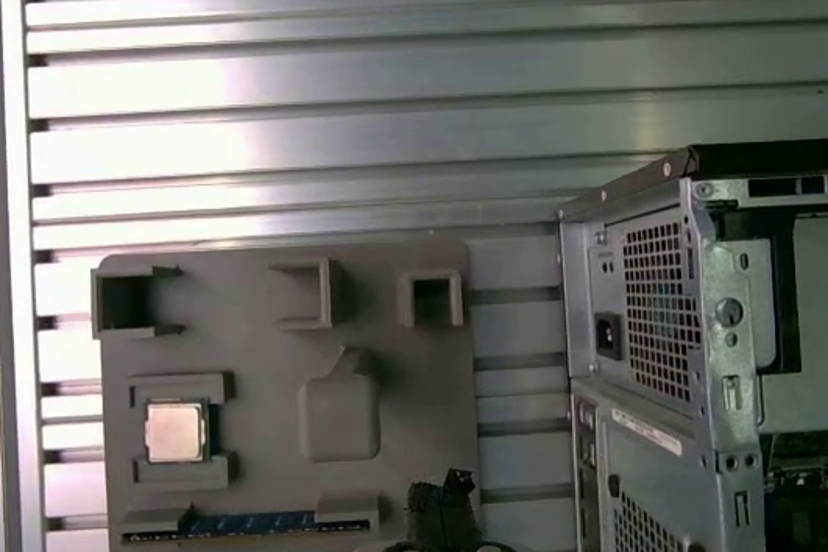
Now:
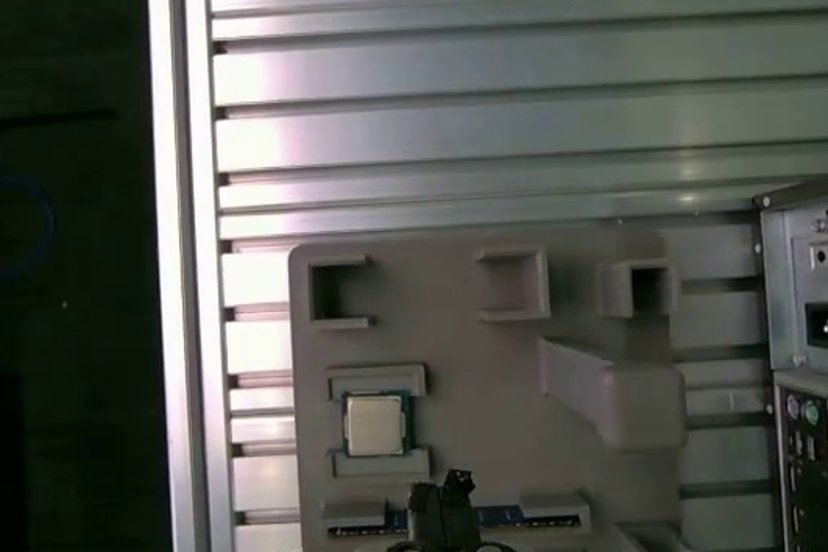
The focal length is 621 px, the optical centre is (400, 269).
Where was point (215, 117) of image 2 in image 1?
[31, 129]
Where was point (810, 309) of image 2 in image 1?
[596, 318]
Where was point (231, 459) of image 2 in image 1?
[43, 465]
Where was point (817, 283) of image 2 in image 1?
[603, 293]
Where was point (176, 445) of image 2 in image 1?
out of view
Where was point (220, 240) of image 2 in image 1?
[35, 251]
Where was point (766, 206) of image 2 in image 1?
[562, 218]
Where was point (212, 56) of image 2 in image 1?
[28, 69]
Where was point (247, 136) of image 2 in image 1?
[61, 148]
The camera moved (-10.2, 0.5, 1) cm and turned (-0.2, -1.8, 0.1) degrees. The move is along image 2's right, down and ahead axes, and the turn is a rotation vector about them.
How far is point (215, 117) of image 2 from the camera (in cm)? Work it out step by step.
Same point in image 1: (31, 129)
Lens distortion: small
With the camera's turn undone = (31, 129) rotated by (0.2, 1.8, -0.1) degrees = (56, 130)
Parallax in x = 56 - 215 = -159 px
Pixels from centre = 56 - 400 = -344 px
Depth = (focal length * move right - pixels from centre * move ahead) / parallax = (621 * (-10.2) - (-344) * 1) / (-159) = (-6334.2 - (-344)) / (-159) = -5990.2 / (-159) = 37.7 cm
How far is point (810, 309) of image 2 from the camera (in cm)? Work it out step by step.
Same point in image 1: (596, 318)
Lens distortion: small
With the camera's turn undone = (596, 318) rotated by (0.2, 1.8, -0.1) degrees = (618, 316)
Parallax in x = 618 - 810 = -192 px
Pixels from centre = 618 - 400 = 218 px
Depth = (focal length * move right - pixels from centre * move ahead) / parallax = (621 * (-10.2) - 218 * 1) / (-192) = (-6334.2 - 218) / (-192) = -6552.2 / (-192) = 34.1 cm
